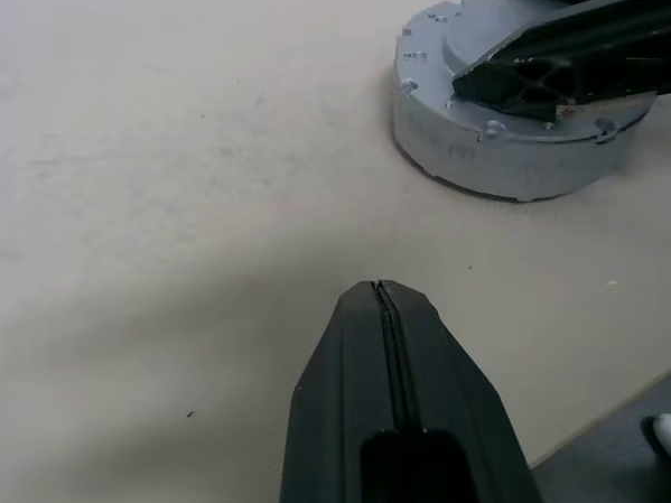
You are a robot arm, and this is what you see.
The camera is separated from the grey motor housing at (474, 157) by 15.0 cm.
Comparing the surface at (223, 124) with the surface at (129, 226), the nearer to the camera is the surface at (129, 226).
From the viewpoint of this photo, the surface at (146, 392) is 11.7 cm away.
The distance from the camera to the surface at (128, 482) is 10.3 cm.
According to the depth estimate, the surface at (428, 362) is 6.6 cm from the camera.
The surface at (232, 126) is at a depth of 19.1 cm.
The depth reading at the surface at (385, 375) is 6.3 cm.
